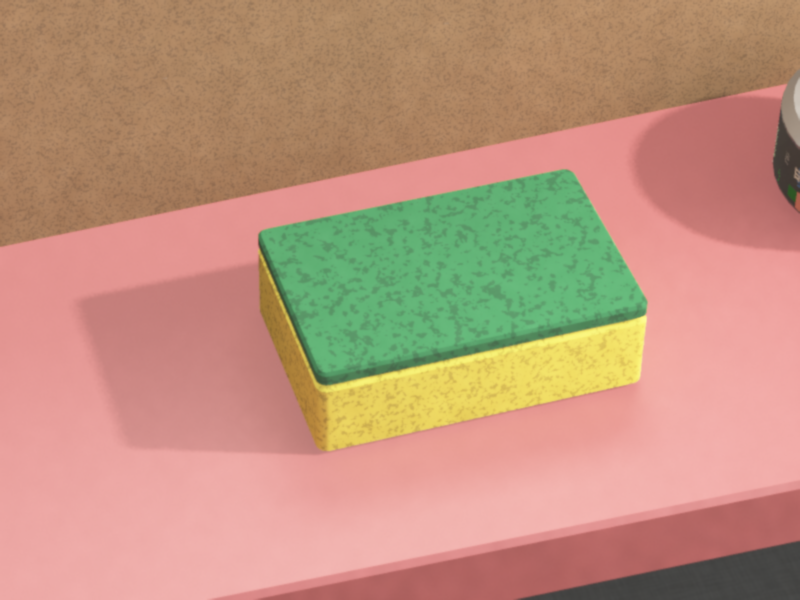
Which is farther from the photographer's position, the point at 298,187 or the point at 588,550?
the point at 298,187

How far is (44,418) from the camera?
86.4 centimetres

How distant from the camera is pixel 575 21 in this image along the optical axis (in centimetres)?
94.5

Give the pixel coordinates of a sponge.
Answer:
[449,308]

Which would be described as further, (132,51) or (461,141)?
(461,141)

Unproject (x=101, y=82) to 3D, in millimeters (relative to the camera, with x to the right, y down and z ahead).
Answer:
(-102, -74, 892)

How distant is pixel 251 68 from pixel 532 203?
0.109 metres

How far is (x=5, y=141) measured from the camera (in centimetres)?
89.5

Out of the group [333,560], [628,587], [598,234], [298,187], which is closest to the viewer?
[333,560]

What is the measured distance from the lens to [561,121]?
97.5cm

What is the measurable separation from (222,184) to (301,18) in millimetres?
74

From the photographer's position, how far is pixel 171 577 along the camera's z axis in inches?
32.08

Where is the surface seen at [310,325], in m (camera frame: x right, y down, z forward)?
(-0.029, 0.008, 0.845)

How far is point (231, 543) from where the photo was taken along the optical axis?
0.826 metres

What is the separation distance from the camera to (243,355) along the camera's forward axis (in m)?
0.888

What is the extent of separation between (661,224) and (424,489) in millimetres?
157

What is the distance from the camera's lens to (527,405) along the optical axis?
2.850 ft
